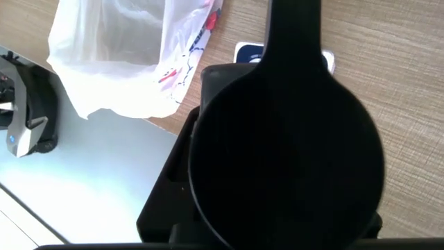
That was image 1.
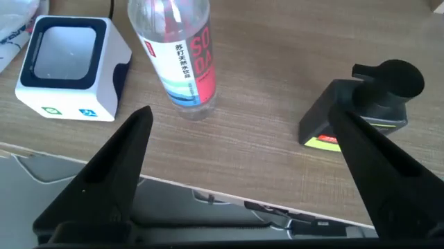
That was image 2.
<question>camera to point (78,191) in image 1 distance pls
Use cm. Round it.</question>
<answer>Approx. 157 cm</answer>
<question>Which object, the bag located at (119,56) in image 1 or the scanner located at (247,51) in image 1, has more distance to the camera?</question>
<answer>The bag</answer>
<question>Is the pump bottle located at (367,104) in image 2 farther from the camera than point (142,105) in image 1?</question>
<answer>No</answer>
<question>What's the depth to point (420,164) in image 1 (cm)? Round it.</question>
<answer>Approx. 22 cm</answer>
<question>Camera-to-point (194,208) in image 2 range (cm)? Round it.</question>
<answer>Approx. 86 cm</answer>
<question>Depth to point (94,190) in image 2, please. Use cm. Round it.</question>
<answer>Approx. 7 cm</answer>
